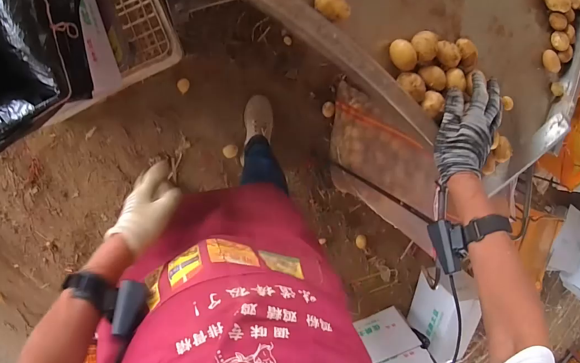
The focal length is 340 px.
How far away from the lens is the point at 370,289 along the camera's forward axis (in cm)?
142.6

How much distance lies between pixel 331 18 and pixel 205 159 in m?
0.829

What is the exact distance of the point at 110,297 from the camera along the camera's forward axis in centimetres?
32.8

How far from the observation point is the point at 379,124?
0.929 m

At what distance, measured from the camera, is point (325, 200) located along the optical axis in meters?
1.266

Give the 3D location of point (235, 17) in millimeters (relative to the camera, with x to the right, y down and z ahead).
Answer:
(-156, -526, 987)

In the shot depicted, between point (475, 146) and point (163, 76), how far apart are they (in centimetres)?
90.9

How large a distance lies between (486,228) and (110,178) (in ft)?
3.589

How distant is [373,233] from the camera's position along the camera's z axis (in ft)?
4.418

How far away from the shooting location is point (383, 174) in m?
0.931

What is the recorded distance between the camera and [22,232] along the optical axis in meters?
1.012

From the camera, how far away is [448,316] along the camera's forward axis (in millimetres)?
1280

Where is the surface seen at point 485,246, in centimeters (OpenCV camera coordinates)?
(23.3, 6.9, 34.9)

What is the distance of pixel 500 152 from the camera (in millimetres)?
505

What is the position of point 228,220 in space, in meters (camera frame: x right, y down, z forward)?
(-0.108, 0.068, 0.588)
